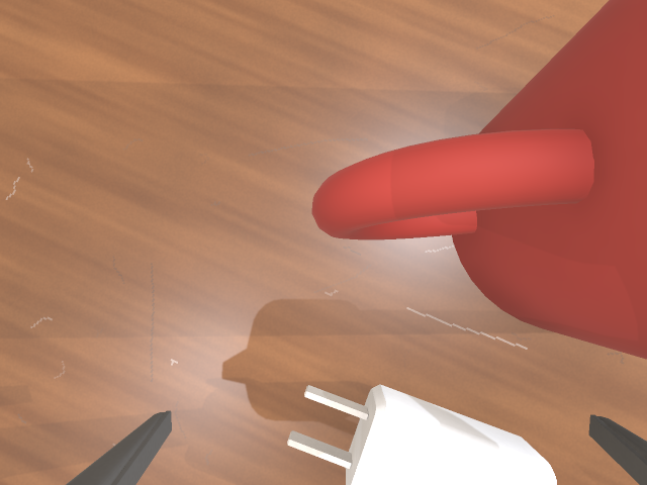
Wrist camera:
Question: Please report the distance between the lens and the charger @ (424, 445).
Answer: 10.1 cm

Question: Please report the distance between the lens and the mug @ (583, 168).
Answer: 5.4 cm

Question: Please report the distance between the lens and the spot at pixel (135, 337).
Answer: 13.2 cm

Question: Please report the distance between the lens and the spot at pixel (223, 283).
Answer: 13.1 cm

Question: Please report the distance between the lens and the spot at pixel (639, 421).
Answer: 12.4 cm

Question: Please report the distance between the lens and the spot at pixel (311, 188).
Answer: 13.2 cm

